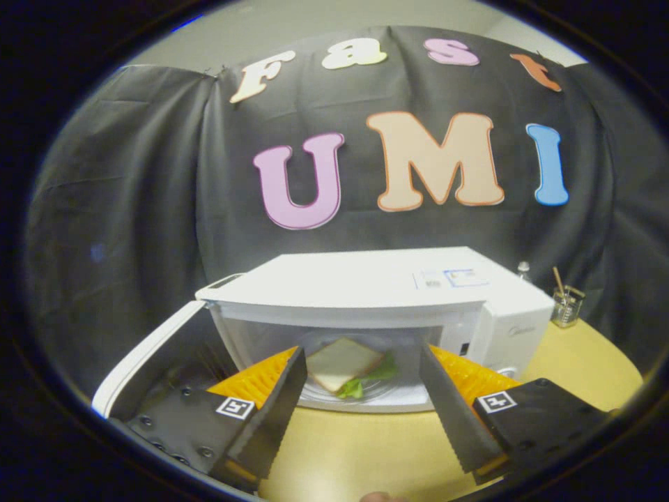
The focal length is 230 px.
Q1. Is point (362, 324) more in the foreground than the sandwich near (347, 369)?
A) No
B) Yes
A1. B)

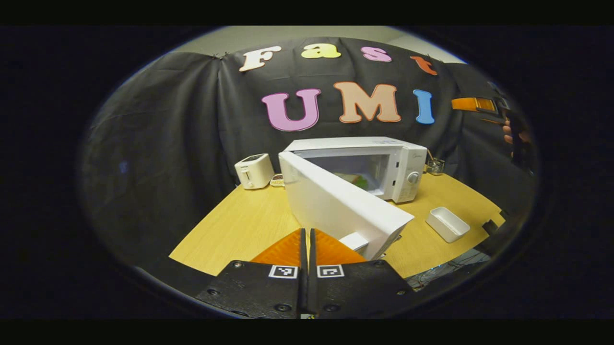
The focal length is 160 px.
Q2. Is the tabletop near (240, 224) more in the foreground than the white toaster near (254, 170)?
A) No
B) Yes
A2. B)

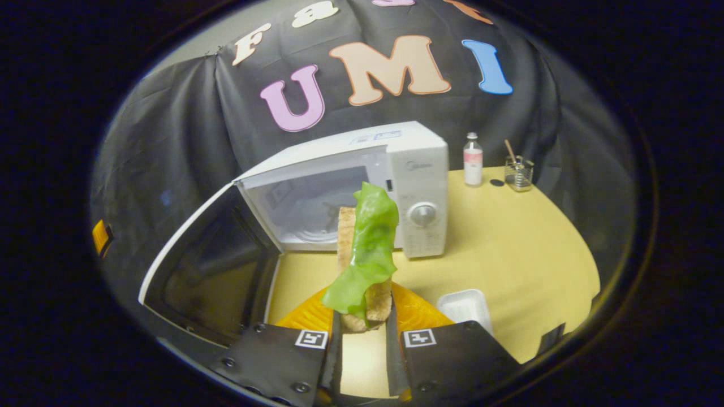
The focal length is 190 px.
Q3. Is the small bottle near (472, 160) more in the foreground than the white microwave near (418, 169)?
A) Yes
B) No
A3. B)

